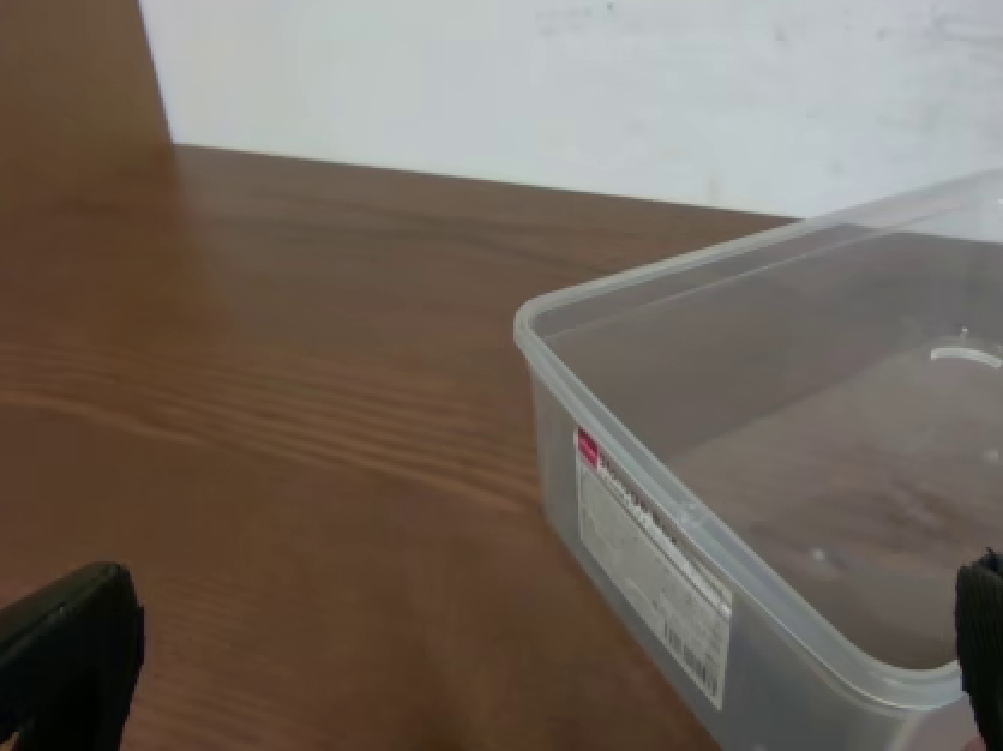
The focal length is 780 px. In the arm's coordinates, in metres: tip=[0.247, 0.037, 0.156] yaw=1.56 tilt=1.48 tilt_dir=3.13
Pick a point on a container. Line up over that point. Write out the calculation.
Container: at (769, 661)
Going straight down, the gripper lands: below the picture
Offset right in the picture ~ 0.053 m
Offset up in the picture ~ 0.061 m
Picture right, in the arm's axes = (cos(yaw), sin(yaw)) = (cos(1.56), sin(1.56)) = (0.011, 1.000)
Picture up, in the arm's axes = (-sin(yaw), cos(yaw)) = (-1.000, 0.011)
Move = offset right * picture right + offset up * picture up = 0.053 * (0.011, 1.000) + 0.061 * (-1.000, 0.011) = (-0.060, 0.054) m
Goal = tip + move = (0.247, 0.037) + (-0.060, 0.054) = (0.187, 0.091) m
Distance to move = sqrt((-0.060)**2 + 0.054**2) = 0.081 m
Lined up before moving (within 0.02 m)? 0.081 >= 0.02, so no
